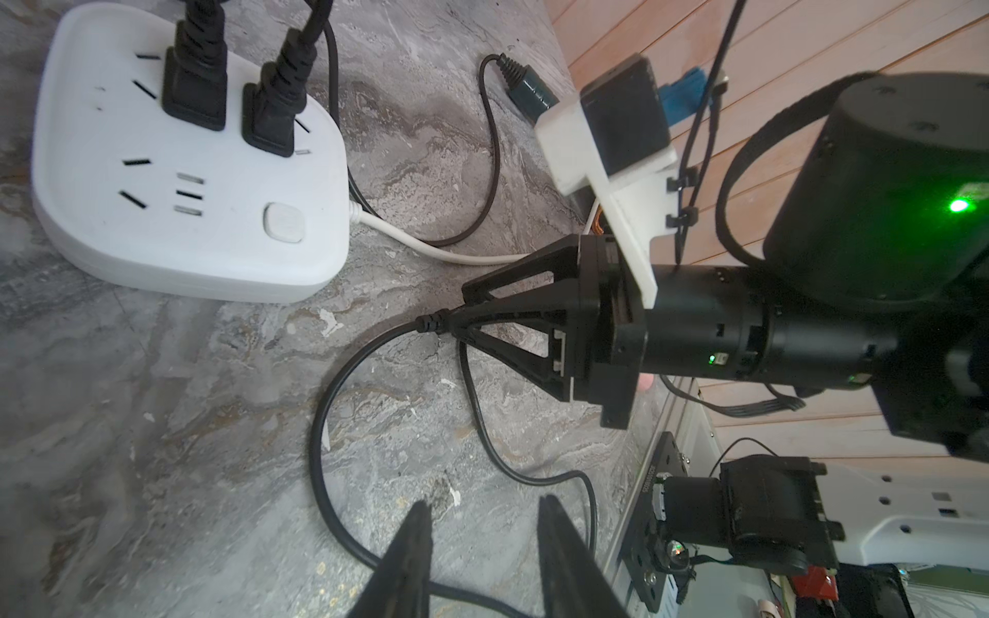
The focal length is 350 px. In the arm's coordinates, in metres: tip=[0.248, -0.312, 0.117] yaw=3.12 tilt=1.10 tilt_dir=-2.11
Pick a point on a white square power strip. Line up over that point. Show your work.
White square power strip: at (176, 211)
Spot straight below the gripper: (334, 500)
Gap right in the image ≈ -0.085 m
Gap up in the image ≈ 0.088 m
Image right, in the arm's axes = (cos(yaw), sin(yaw)) = (cos(3.12), sin(3.12)) = (-1.000, 0.022)
Image up, in the arm's axes = (-sin(yaw), cos(yaw)) = (-0.022, -1.000)
Move = gap right × image right + gap up × image up = -0.085 × (-1.000, 0.022) + 0.088 × (-0.022, -1.000) = (0.083, -0.090) m
New position = tip + move = (0.248, -0.312) + (0.083, -0.090) = (0.331, -0.402) m
Distance to move = √(0.083² + (-0.090)²) = 0.122 m
Lined up already (within 0.02 m)? 0.122 ≥ 0.02, so no
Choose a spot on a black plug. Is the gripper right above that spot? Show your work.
Black plug: at (193, 91)
Spot straight below the gripper: (334, 500)
Gap right in the image ≈ -0.093 m
Gap up in the image ≈ 0.128 m
Image right, in the arm's axes = (cos(yaw), sin(yaw)) = (cos(3.12), sin(3.12)) = (-1.000, 0.022)
Image up, in the arm's axes = (-sin(yaw), cos(yaw)) = (-0.022, -1.000)
Move = gap right × image right + gap up × image up = -0.093 × (-1.000, 0.022) + 0.128 × (-0.022, -1.000) = (0.090, -0.130) m
New position = tip + move = (0.248, -0.312) + (0.090, -0.130) = (0.338, -0.442) m
Distance to move = √(0.090² + (-0.130)²) = 0.158 m
Lined up (within 0.02 m)? 0.158 ≥ 0.02, so no
